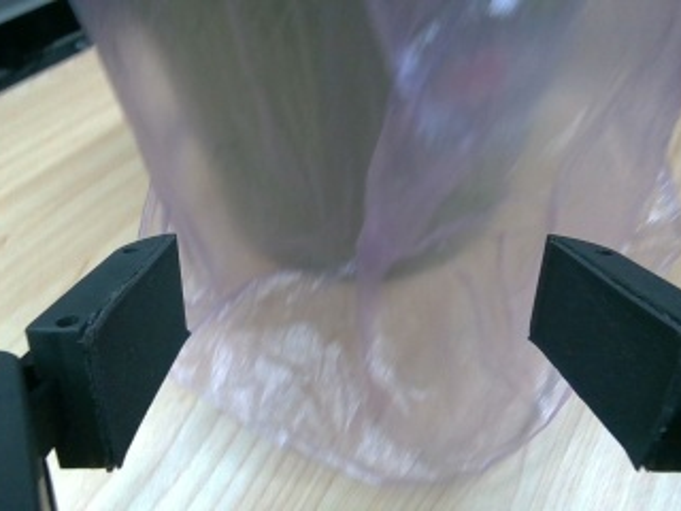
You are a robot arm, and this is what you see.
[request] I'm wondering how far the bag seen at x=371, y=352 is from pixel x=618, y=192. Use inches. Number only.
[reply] 6.7
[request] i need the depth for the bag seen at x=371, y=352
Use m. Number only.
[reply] 0.208
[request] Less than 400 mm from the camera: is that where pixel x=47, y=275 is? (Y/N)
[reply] Y
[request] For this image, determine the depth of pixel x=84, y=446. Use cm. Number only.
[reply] 6.6
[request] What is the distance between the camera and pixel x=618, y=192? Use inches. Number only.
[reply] 10.3
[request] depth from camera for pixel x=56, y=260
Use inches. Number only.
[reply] 10.0
